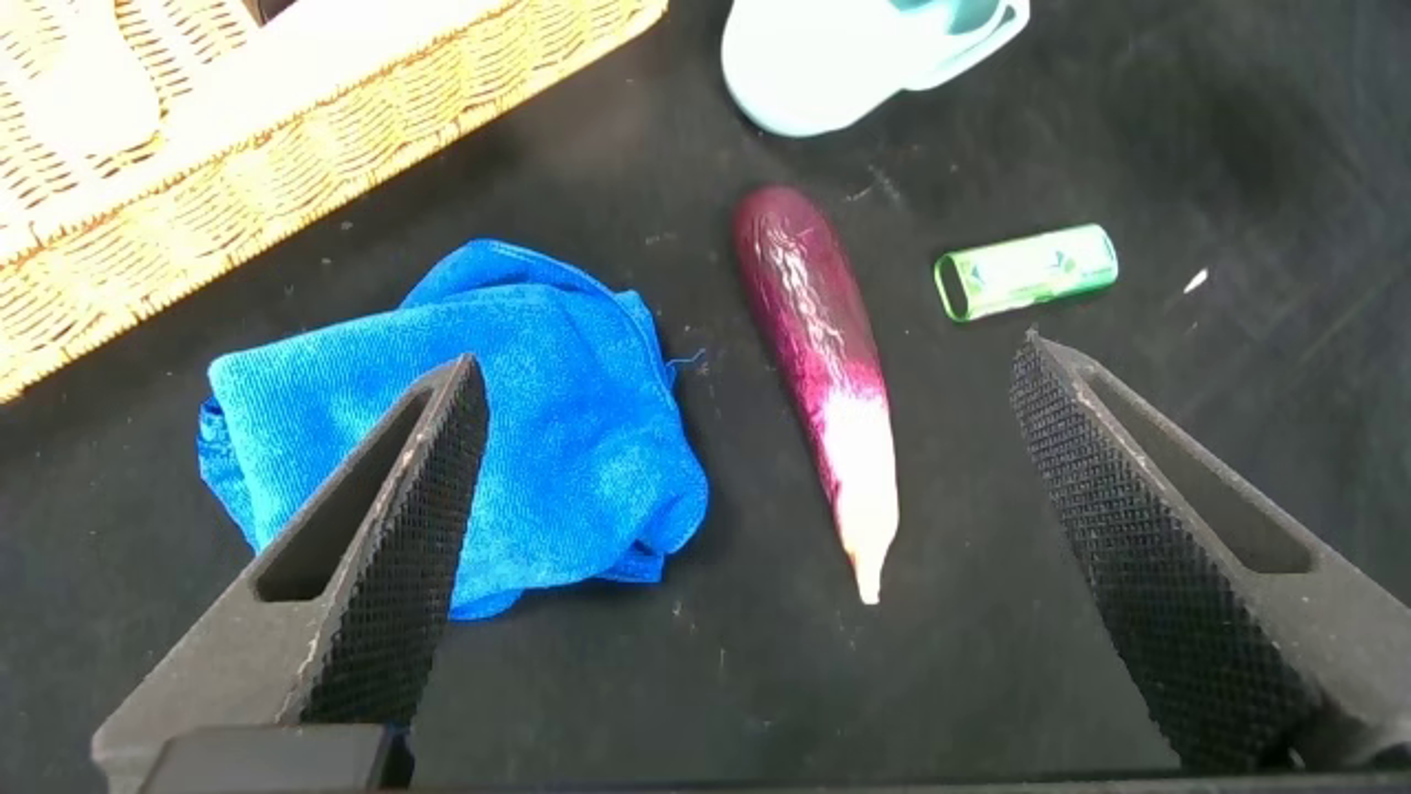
Where is the vegetable located with respect to the camera? Answer as x, y, z in m, with axes x right, y down, z forward.
Answer:
(0.046, -0.030, 0.279)
